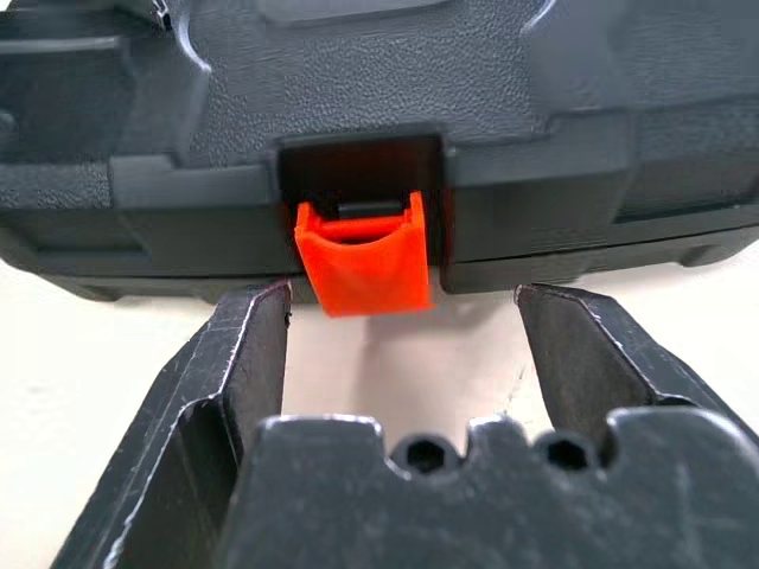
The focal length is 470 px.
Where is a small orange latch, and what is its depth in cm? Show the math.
Location: (364, 266)
Edge pixels: (302, 261), (425, 250)
Size in pixels = sqrt((425 - 302)**2 + (261 - 250)**2) = 123 px
Real size ~ 2.7 cm
Distance from the camera = focal length * real size / size in pixels = 470 * 2.7 / 123 = 10.3 cm
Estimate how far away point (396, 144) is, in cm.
9.6
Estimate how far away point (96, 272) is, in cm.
12.9
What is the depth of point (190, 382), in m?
0.062
